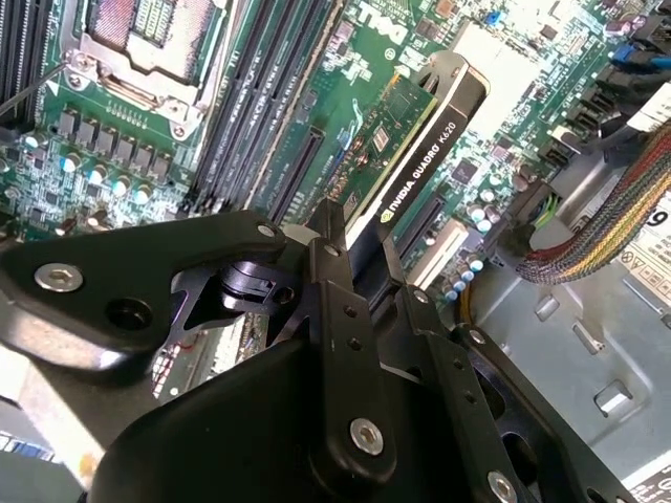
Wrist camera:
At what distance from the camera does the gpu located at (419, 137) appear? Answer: The depth of the gpu located at (419, 137) is 125 mm.
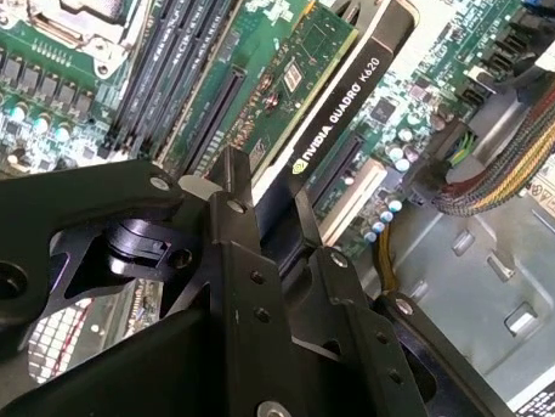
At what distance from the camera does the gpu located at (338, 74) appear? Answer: The depth of the gpu located at (338, 74) is 127 mm.
